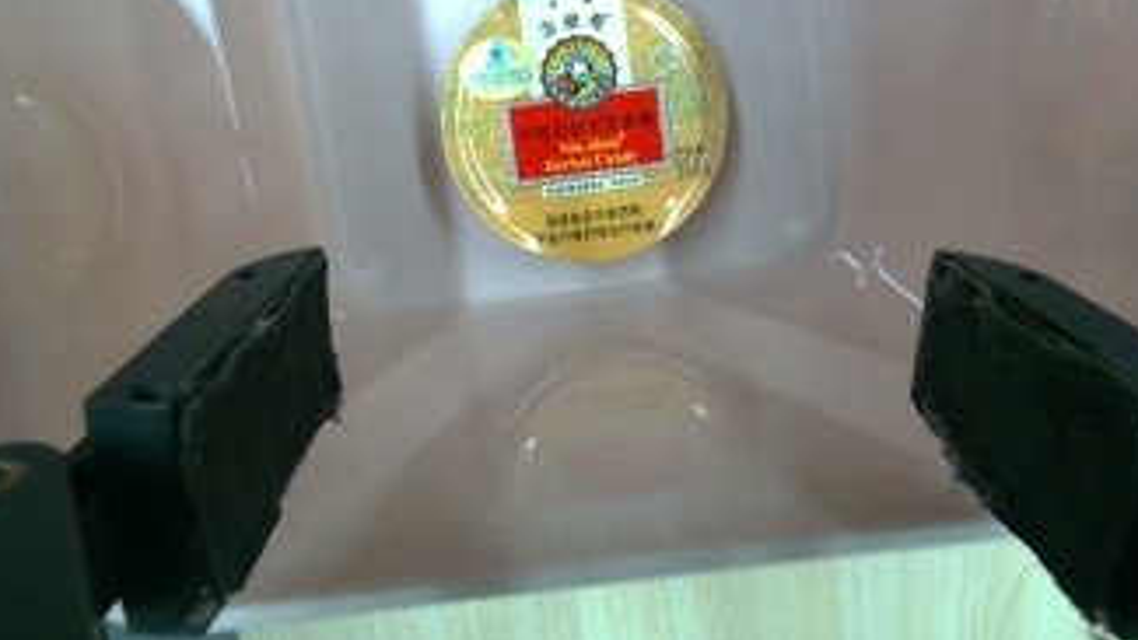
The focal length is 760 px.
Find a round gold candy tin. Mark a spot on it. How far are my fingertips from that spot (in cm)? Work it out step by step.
Where the fingertips would meet: at (615, 284), depth ≈ 11.2 cm
Round gold candy tin: at (586, 89), depth ≈ 18.2 cm
Ahead = object depth − fingertip depth = 18.2 − 11.2 = 7.0 cm
Right of the fingertips ≈ -0.1 cm
Down from the fingertips ≈ -4.3 cm
Distance = √(ahead² + right² + down²) = √(7.0² + (-0.1)² + (-4.3)²) = 8.2 cm
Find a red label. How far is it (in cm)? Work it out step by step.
Position in the image: (611, 138)
Opposite edges: (512, 146), (661, 124)
Span in pixels = √((661 − 512)² + (146 − 124)²) = 151 px
Real span ≈ 3.6 cm
Depth = focal length × real span ÷ span in pixels = 760 × 3.6 ÷ 151 = 18.1 cm
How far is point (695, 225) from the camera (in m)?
0.210
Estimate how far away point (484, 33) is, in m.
0.179
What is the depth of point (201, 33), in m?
0.200
